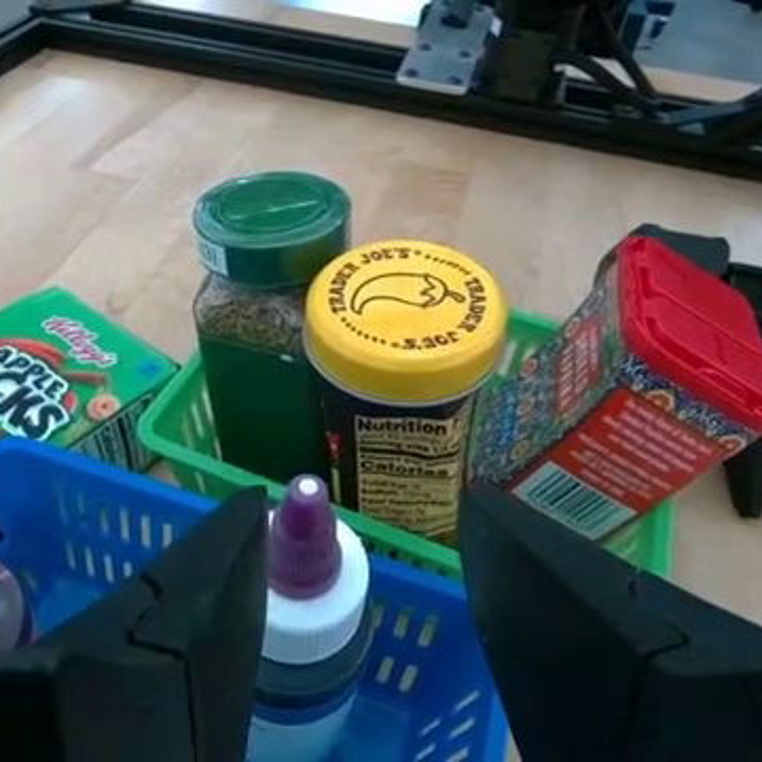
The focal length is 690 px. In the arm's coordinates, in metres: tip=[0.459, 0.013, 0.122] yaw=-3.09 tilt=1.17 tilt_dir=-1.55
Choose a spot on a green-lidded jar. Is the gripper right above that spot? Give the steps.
Green-lidded jar: pixel (274, 214)
Going straight down, the gripper lands at: (344, 571)
Error right in the picture ~ -0.016 m
Error up in the picture ~ 0.103 m
Picture right, in the arm's axes = (cos(yaw), sin(yaw)) = (cos(-3.09), sin(-3.09)) = (-0.999, -0.052)
Picture up, in the arm's axes = (-sin(yaw), cos(yaw)) = (0.052, -0.999)
Move = error right * picture right + error up * picture up = -0.016 * (-0.999, -0.052) + 0.103 * (0.052, -0.999) = (0.021, -0.102) m
New position = tip + move = (0.459, 0.013) + (0.021, -0.102) = (0.480, -0.089) m
Distance to move = sqrt(0.021**2 + (-0.102)**2) = 0.104 m
Lined up (within 0.02 m)? 0.104 >= 0.02, so no
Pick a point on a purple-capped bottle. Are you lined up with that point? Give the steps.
Purple-capped bottle: pixel (316, 644)
Going straight down, the gripper lands at: (344, 571)
Error right in the picture ~ -0.004 m
Error up in the picture ~ -0.008 m
Picture right, in the arm's axes = (cos(yaw), sin(yaw)) = (cos(-3.09), sin(-3.09)) = (-0.999, -0.052)
Picture up, in the arm's axes = (-sin(yaw), cos(yaw)) = (0.052, -0.999)
Move = error right * picture right + error up * picture up = -0.004 * (-0.999, -0.052) + (-0.008) * (0.052, -0.999) = (0.004, 0.008) m
New position = tip + move = (0.459, 0.013) + (0.004, 0.008) = (0.463, 0.021) m
Distance to move = sqrt(0.004**2 + 0.008**2) = 0.009 m
Lined up (within 0.02 m)? 0.009 < 0.02, so yes
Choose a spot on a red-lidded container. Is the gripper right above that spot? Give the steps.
Red-lidded container: pixel (644, 394)
Going straight down, the gripper lands at: (344, 571)
Error right in the picture ~ 0.079 m
Error up in the picture ~ 0.057 m
Picture right, in the arm's axes = (cos(yaw), sin(yaw)) = (cos(-3.09), sin(-3.09)) = (-0.999, -0.052)
Picture up, in the arm's axes = (-sin(yaw), cos(yaw)) = (0.052, -0.999)
Move = error right * picture right + error up * picture up = 0.079 * (-0.999, -0.052) + 0.057 * (0.052, -0.999) = (-0.076, -0.061) m
New position = tip + move = (0.459, 0.013) + (-0.076, -0.061) = (0.383, -0.048) m
Distance to move = sqrt((-0.076)**2 + (-0.061)**2) = 0.097 m
Lined up (within 0.02 m)? 0.097 >= 0.02, so no
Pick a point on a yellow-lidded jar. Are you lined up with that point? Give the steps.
Yellow-lidded jar: pixel (405, 329)
Going straight down, the gripper lands at: (344, 571)
Error right in the picture ~ 0.015 m
Error up in the picture ~ 0.056 m
Picture right, in the arm's axes = (cos(yaw), sin(yaw)) = (cos(-3.09), sin(-3.09)) = (-0.999, -0.052)
Picture up, in the arm's axes = (-sin(yaw), cos(yaw)) = (0.052, -0.999)
Move = error right * picture right + error up * picture up = 0.015 * (-0.999, -0.052) + 0.056 * (0.052, -0.999) = (-0.012, -0.057) m
New position = tip + move = (0.459, 0.013) + (-0.012, -0.057) = (0.447, -0.044) m
Distance to move = sqrt((-0.012)**2 + (-0.057)**2) = 0.058 m
Lined up (within 0.02 m)? 0.058 >= 0.02, so no
